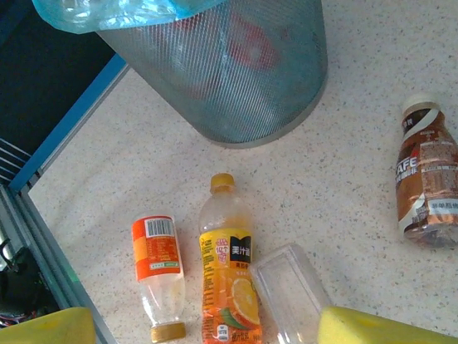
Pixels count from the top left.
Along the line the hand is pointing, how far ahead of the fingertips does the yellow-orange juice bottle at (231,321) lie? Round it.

Close to 6 in.

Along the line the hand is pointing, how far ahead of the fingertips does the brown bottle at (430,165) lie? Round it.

Close to 8 in.

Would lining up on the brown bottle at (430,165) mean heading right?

Yep.

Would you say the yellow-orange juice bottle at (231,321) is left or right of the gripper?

Confirmed: right.

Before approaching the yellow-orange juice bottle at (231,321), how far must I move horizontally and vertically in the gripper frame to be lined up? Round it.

You'd move 1 in to the right and 7 in down.

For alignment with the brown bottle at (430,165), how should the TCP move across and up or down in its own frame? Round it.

Aligning the claw with the brown bottle at (430,165) in the gripper's own frame takes 8 in to the right and 1 in down.

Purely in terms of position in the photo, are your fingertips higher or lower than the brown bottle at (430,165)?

The fingertips are lower in the photo.

